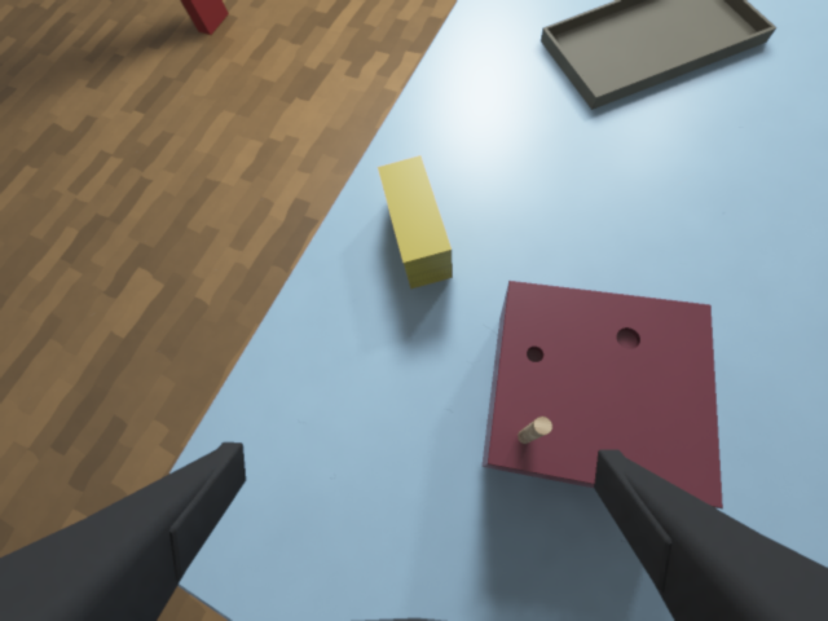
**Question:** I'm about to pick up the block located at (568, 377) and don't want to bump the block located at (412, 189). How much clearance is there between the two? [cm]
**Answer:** 4

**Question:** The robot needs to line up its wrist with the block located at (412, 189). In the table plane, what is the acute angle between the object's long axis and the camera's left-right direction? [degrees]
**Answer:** 76

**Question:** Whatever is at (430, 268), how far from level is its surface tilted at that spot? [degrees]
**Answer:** 90

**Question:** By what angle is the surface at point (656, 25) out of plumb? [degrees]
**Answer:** 90

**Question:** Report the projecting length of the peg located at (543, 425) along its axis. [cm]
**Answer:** 4

